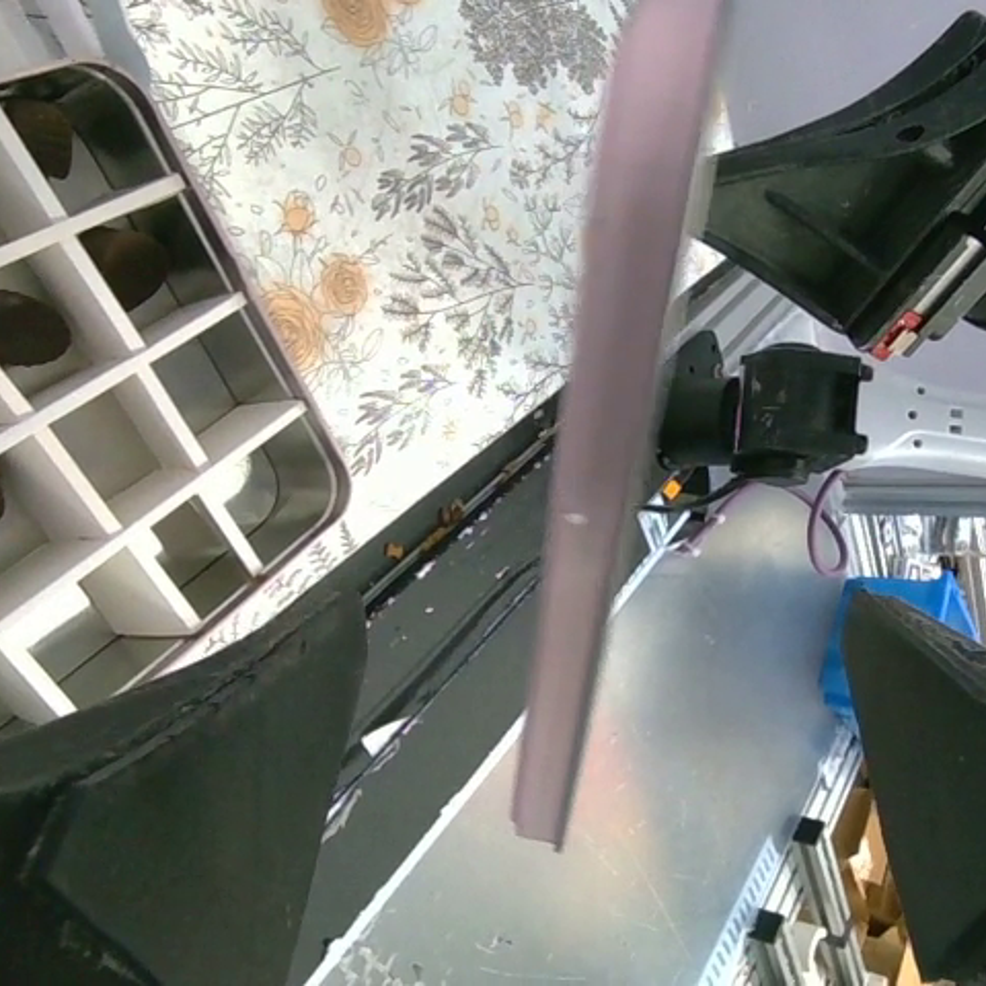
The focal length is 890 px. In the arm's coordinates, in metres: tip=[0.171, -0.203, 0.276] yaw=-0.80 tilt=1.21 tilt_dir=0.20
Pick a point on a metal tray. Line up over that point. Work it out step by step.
Metal tray: at (157, 442)
Spot straight below the gripper: (35, 575)
Offset right in the image: about 0.045 m
Offset up in the image: about 0.046 m
Image right, in the arm's axes = (cos(yaw), sin(yaw)) = (cos(-0.80), sin(-0.80)) = (0.697, -0.717)
Image up, in the arm's axes = (-sin(yaw), cos(yaw)) = (0.717, 0.697)
Move = offset right * image right + offset up * image up = 0.045 * (0.697, -0.717) + 0.046 * (0.717, 0.697) = (0.064, 0.000) m
Goal = tip + move = (0.171, -0.203) + (0.064, 0.000) = (0.235, -0.203) m
Length of the move = sqrt(0.064^2 + 0.000^2) = 0.064 m
Lined up already (within 0.02 m)? 0.064 >= 0.02, so no
